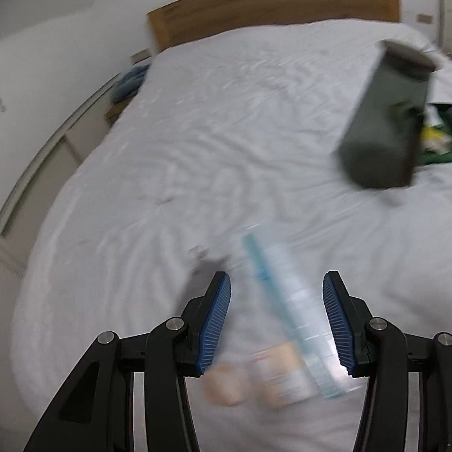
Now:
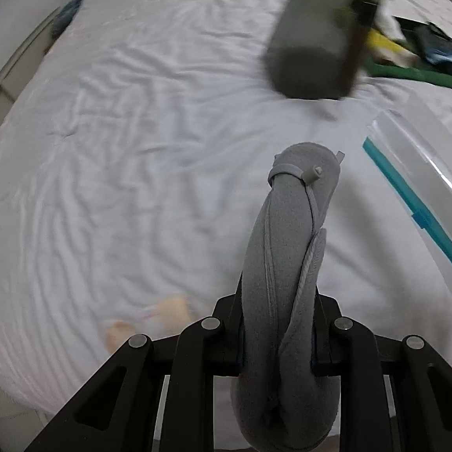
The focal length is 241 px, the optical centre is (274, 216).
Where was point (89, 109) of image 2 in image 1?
[183, 183]
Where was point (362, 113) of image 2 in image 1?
[417, 198]
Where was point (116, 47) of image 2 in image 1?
[198, 129]
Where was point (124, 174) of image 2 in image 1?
[230, 245]
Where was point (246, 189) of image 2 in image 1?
[340, 261]
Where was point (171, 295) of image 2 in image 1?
[278, 344]
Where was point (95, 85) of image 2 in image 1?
[185, 162]
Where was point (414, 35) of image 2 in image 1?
[447, 116]
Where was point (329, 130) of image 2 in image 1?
[396, 214]
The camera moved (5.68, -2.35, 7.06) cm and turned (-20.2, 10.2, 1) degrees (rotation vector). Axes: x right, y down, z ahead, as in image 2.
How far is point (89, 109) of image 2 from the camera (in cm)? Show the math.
In image 1: (183, 183)
Lens distortion: too large to triangulate
Depth by eye ≈ 27.6 cm
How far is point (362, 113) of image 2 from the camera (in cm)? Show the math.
In image 1: (417, 198)
Lens distortion: too large to triangulate
Depth by eye ≈ 26.2 cm
